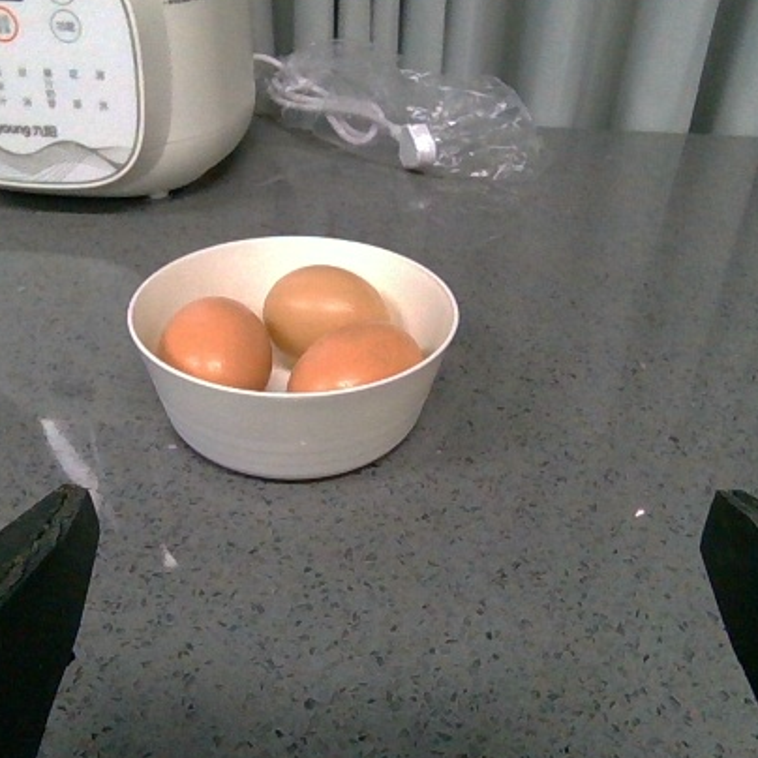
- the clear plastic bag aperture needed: 7.2 centimeters
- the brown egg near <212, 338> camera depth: 26.4 centimeters
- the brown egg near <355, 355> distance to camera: 25.1 centimeters
